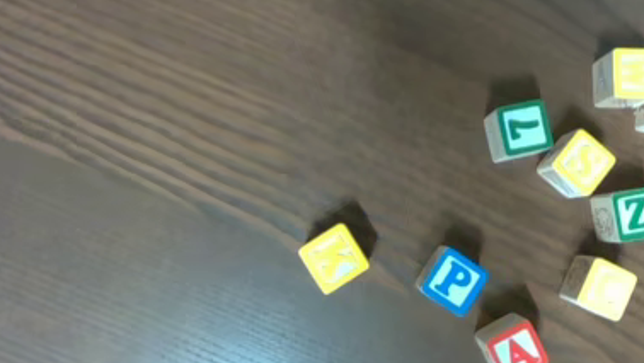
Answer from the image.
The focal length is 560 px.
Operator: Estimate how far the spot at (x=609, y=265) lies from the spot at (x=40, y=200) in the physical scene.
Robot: ~34.3 centimetres
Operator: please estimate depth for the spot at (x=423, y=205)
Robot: ~34.6 centimetres
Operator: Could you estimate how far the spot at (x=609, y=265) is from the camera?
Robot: ~30.7 centimetres
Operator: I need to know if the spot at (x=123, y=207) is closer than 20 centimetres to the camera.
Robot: no
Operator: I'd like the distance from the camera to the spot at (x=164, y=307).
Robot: ~34.9 centimetres
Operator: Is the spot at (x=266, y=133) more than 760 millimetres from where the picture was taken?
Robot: no
